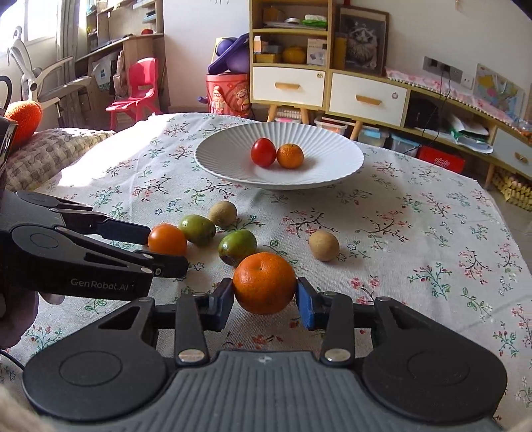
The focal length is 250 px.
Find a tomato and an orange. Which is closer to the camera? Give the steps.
Tomato: at (263, 150), depth ≈ 30.6 cm
Orange: at (265, 282), depth ≈ 12.6 cm
Depths: 12.6 < 30.6
Answer: orange
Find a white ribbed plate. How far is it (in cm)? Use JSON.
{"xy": [333, 156], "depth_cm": 31.0}
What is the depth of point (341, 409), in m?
0.038
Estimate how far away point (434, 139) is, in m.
0.939
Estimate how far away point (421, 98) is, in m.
0.899
